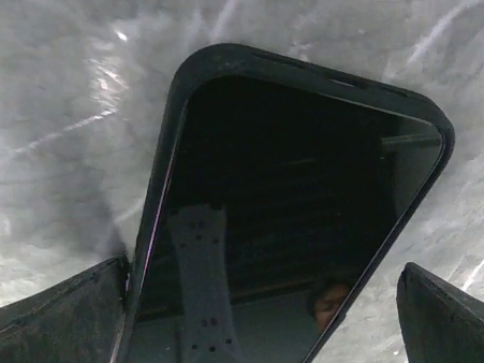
fingertips → the phone	26 millimeters
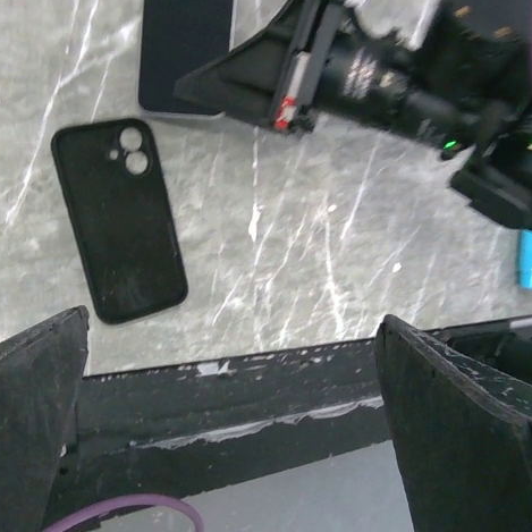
fingertips → the case	251 millimeters
